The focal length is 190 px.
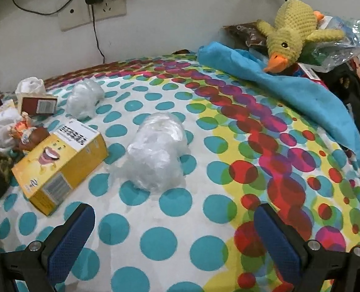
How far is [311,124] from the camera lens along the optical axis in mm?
198

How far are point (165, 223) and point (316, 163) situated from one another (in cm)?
15.4

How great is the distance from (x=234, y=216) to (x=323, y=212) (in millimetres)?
79

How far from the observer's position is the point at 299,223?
0.112 meters

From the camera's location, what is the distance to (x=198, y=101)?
9.44 inches

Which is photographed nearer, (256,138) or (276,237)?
(276,237)

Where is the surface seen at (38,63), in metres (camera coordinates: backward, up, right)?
(-0.371, 0.229, -0.381)

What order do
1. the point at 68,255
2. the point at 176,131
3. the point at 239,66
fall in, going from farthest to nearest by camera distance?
the point at 239,66
the point at 176,131
the point at 68,255

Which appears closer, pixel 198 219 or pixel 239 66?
pixel 198 219

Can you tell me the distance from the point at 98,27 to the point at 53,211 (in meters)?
0.411

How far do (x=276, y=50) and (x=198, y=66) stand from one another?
0.152m

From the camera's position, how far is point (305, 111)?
20.4cm

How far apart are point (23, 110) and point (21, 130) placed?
66 millimetres

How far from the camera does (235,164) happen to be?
15.9 cm

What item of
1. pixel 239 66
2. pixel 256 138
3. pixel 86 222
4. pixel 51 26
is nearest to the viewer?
pixel 86 222

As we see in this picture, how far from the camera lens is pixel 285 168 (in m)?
0.151

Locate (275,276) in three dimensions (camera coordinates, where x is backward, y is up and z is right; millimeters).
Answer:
(-88, -82, 62)

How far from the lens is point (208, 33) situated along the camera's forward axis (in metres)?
0.394

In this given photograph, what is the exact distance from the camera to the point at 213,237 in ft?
0.370

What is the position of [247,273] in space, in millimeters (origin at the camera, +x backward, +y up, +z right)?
(-92, -79, 43)

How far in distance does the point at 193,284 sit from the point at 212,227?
0.136 feet

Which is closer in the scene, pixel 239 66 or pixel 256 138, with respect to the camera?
pixel 256 138

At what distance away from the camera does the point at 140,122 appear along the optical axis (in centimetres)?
21.2
